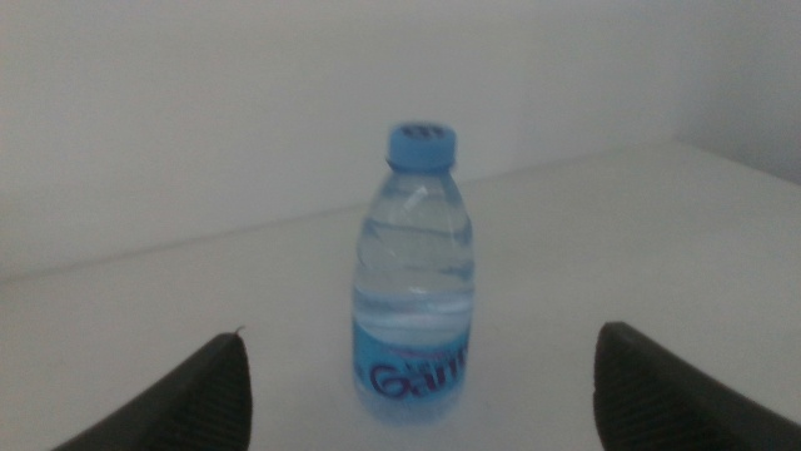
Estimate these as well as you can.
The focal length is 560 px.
Query: How far ahead of the fingertips is the bottle, measured along the gripper's pointing direction?
Result: Approximately 13.4 centimeters.
Query: Would the tool's pointing direction hit within 2.1 centimeters of the bottle? True or false?
Result: False.
